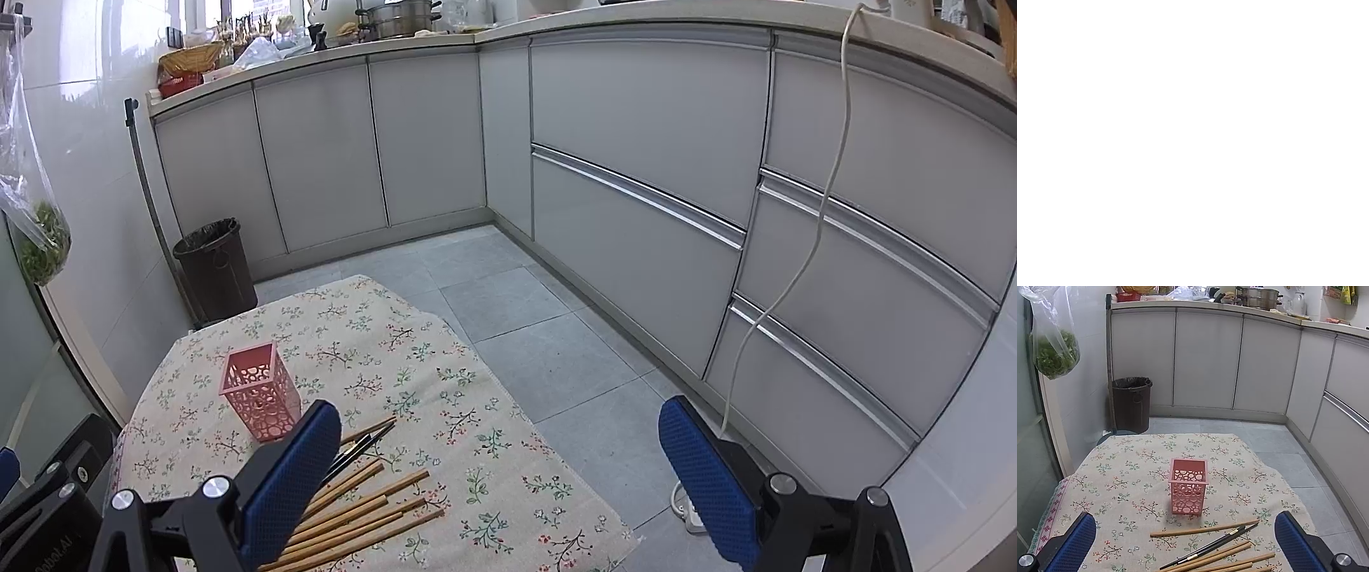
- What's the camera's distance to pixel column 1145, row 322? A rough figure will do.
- Roughly 121 cm.
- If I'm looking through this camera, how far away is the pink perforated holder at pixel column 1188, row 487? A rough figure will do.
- Roughly 42 cm.
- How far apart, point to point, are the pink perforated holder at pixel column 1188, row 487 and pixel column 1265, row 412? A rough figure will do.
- 124 cm or so.
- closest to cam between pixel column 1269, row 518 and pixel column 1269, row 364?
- It looks like pixel column 1269, row 518 is nearer.
